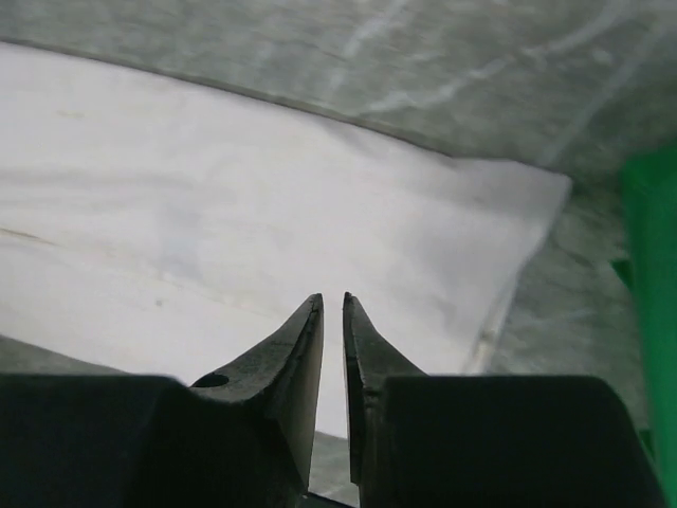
How far is the surface at (134, 308) from where the picture was taken?
Options: 6.4 inches | 12.0 inches
12.0 inches
the depth at the surface at (335, 85)?
Options: 5.4 inches | 8.1 inches
8.1 inches
i need the depth for the surface at (50, 34)
Options: 4.1 inches | 8.7 inches | 1.9 inches | 18.5 inches
8.7 inches
In this picture, how far from the camera is the surface at (525, 389)?
Options: 2.5 inches | 0.7 inches | 1.3 inches
1.3 inches
In three-dimensional space, how far apart are the surface at (525, 389) and the surface at (335, 85)?
Options: 13.7 inches | 7.7 inches | 4.4 inches
7.7 inches
